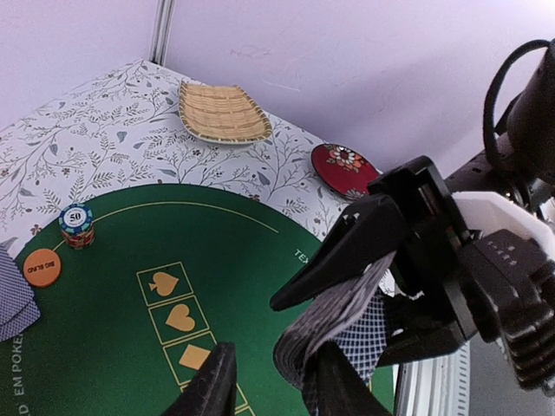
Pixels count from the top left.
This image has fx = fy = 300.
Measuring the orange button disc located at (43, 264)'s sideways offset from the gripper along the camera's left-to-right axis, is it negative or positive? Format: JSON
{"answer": "negative"}
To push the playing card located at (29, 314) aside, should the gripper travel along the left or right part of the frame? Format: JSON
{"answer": "left"}
